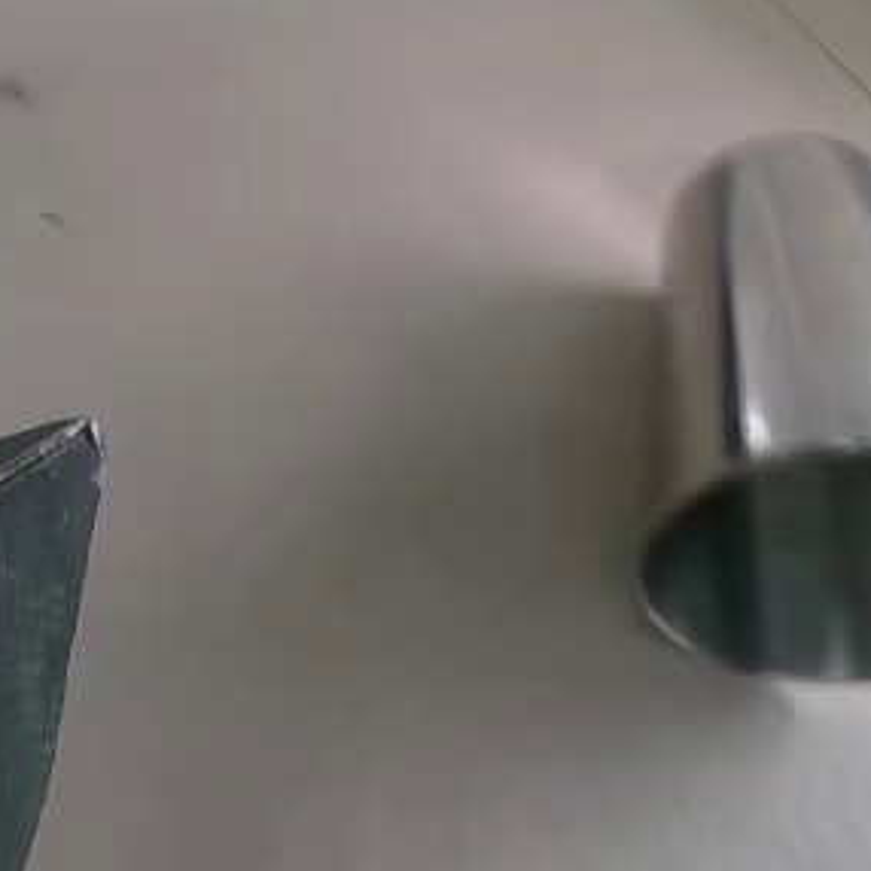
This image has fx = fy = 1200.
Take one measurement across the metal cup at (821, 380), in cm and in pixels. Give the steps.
Actual size: about 9.4 cm
Opposite edges: (799, 673), (839, 142)
Apparent size = sqrt((839 - 799)^2 + (673 - 142)^2) = 533 px
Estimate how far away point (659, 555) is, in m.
0.19
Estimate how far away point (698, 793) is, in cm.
17.9
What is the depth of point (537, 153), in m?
0.25
